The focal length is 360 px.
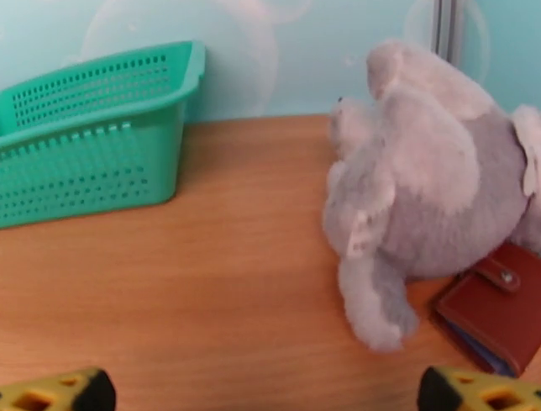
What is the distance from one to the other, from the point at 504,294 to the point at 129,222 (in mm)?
292

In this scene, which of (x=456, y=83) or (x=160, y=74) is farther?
(x=160, y=74)

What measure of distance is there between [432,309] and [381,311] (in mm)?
54

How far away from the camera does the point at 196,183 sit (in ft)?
1.09

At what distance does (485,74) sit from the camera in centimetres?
36.7

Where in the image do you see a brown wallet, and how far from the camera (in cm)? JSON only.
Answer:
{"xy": [511, 303], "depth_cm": 17.2}

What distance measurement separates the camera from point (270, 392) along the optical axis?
16.7cm

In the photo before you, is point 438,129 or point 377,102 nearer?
point 438,129

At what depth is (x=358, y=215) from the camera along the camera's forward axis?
178 mm

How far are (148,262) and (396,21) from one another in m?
0.44

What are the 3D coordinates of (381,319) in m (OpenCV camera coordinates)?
(0.058, 0.059, 0.171)

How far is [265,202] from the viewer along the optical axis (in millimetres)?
303

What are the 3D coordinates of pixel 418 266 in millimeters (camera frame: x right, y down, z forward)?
(76, 31, 169)

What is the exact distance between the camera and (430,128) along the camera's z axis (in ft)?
0.52

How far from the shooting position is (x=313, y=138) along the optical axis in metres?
0.40

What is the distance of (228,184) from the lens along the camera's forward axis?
0.33 m

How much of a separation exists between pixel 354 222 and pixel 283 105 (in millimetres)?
344

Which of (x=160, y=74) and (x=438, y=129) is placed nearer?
(x=438, y=129)
